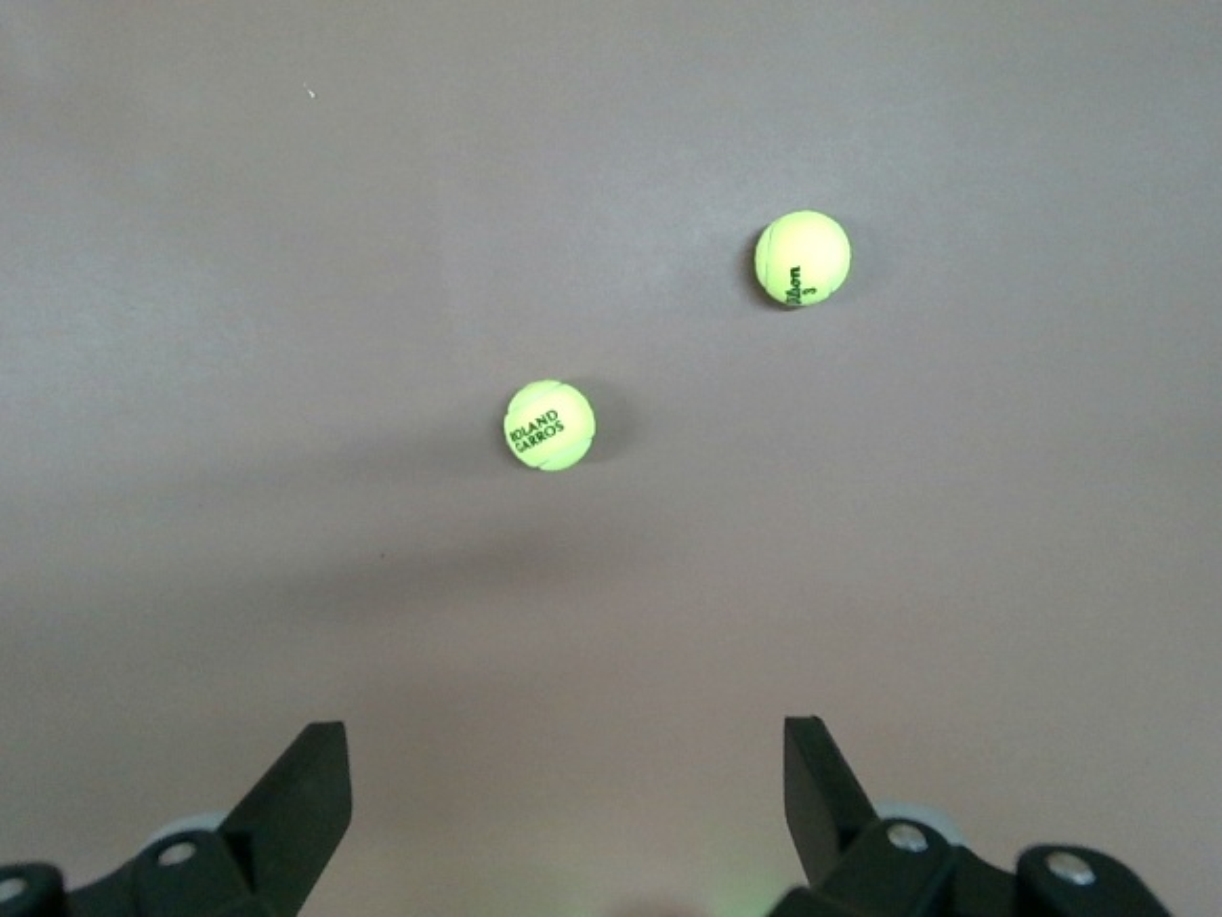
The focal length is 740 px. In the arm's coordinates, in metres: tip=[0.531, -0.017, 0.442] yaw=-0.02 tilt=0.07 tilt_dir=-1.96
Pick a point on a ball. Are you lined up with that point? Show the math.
Ball: at (804, 249)
Going straight down, the gripper lands at: (610, 436)
Gap right in the picture ≈ 0.140 m
Gap up in the picture ≈ 0.140 m
Picture right, in the arm's axes = (cos(yaw), sin(yaw)) = (cos(-0.02), sin(-0.02)) = (1.000, -0.020)
Picture up, in the arm's axes = (-sin(yaw), cos(yaw)) = (0.020, 1.000)
Move = gap right × picture right + gap up × picture up = 0.140 × (1.000, -0.020) + 0.140 × (0.020, 1.000) = (0.143, 0.137) m
Goal = tip + move = (0.531, -0.017) + (0.143, 0.137) = (0.674, 0.120) m
Distance to move = √(0.143² + 0.137²) = 0.198 m
Lined up (within 0.02 m)? 0.198 ≥ 0.02, so no
